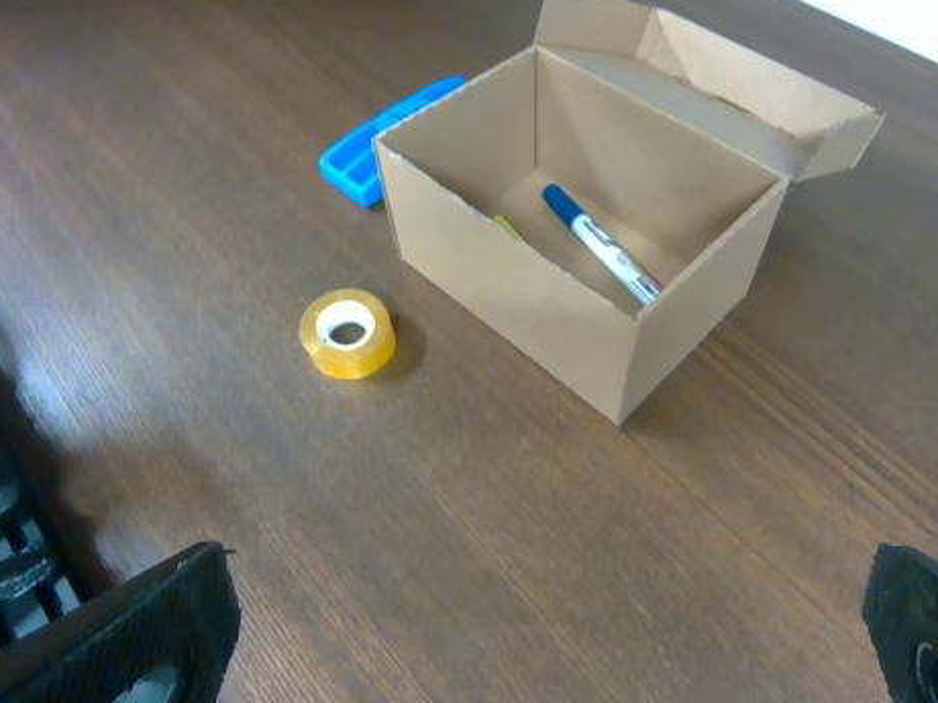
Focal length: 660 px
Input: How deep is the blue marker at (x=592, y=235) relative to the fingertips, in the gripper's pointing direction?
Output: Approximately 14.6 inches.
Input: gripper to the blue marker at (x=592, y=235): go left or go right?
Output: The blue marker at (x=592, y=235)? right.
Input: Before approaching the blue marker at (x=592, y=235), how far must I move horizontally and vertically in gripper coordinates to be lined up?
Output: Move the gripper 0.9 inches right and 2.2 inches down.
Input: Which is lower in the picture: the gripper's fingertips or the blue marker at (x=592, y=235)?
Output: The gripper's fingertips are lower in the picture.
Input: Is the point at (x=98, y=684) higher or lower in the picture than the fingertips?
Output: In the picture, the point at (x=98, y=684) appears lower than the fingertips.
